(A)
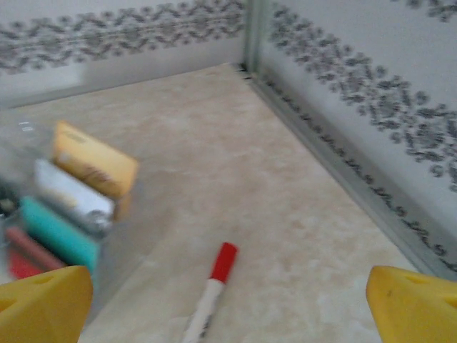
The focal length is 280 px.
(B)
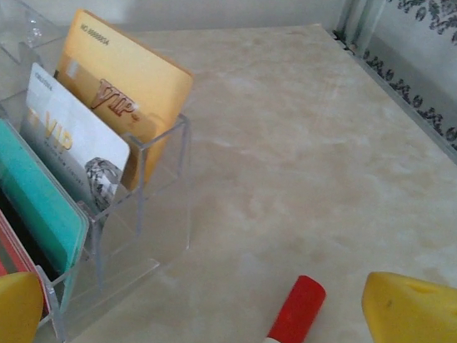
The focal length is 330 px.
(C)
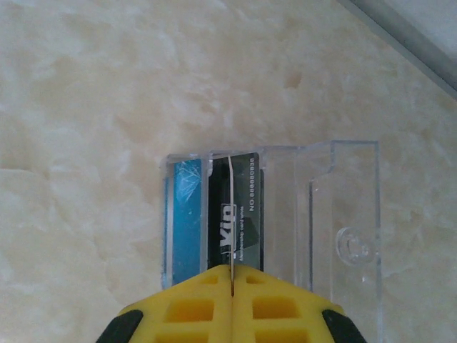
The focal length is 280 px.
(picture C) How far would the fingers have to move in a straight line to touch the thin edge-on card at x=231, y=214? Roughly 2.5 in
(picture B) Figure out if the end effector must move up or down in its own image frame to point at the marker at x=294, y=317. Down
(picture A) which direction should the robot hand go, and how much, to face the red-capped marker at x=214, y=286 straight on Left: 0.5 in and down: 4.8 in
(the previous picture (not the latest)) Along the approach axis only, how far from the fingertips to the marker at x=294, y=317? Roughly 1.7 in
